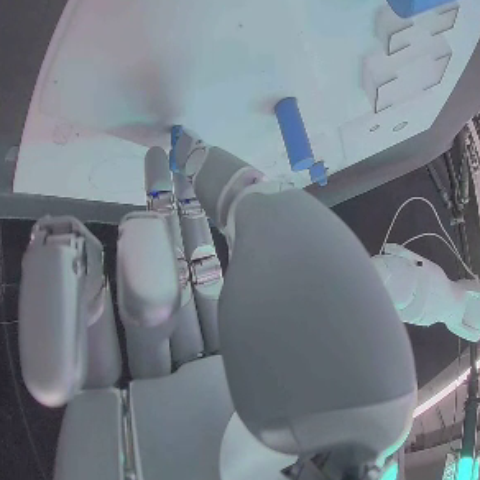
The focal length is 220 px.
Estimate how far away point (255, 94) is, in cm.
14.4
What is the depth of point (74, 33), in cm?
6.7
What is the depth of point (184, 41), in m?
0.094
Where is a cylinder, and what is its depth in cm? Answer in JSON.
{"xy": [293, 132], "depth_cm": 13.4}
